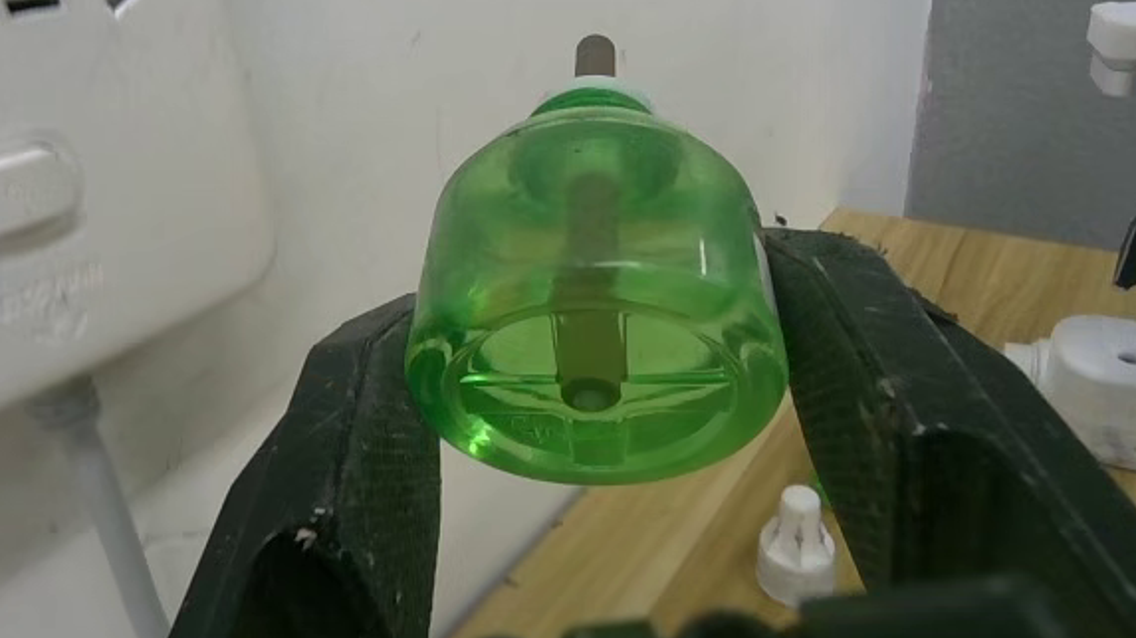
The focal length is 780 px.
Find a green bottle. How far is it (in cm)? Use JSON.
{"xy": [595, 341], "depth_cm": 8.3}
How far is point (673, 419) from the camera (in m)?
0.093
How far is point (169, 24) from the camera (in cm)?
14.9
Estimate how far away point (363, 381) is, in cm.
8.0
